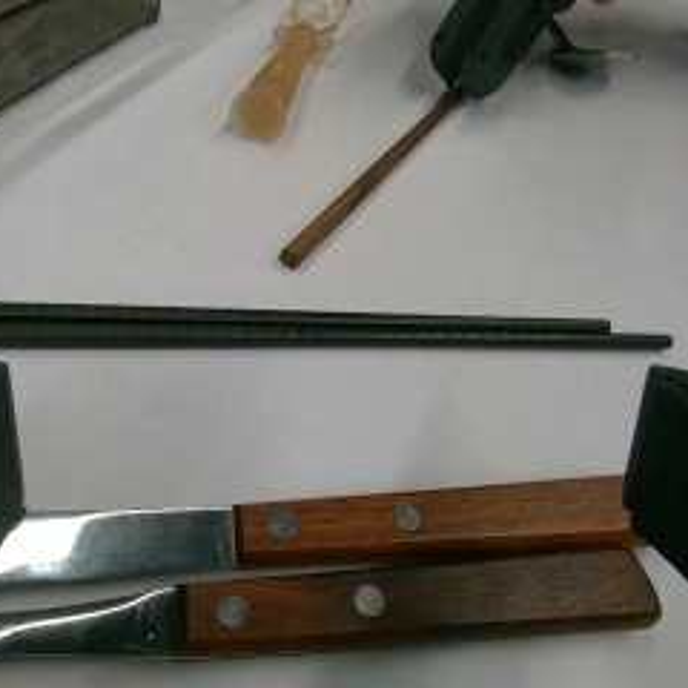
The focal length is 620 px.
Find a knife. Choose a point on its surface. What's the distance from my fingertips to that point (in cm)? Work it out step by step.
Where the fingertips would meet: at (319, 385), depth ≈ 11.4 cm
Knife: at (554, 514), depth ≈ 13.5 cm
Forward = object depth − fingertip depth = 13.5 − 11.4 = 2.1 cm
Right of the fingertips ≈ 5.3 cm
Down from the fingertips ≈ 3.0 cm
Total distance = √(forward² + right² + down²) = √(2.1² + 5.3² + 3.0²) = 6.4 cm
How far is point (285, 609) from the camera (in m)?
0.12
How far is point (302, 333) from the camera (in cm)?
17.1
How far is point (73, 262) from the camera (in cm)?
18.3
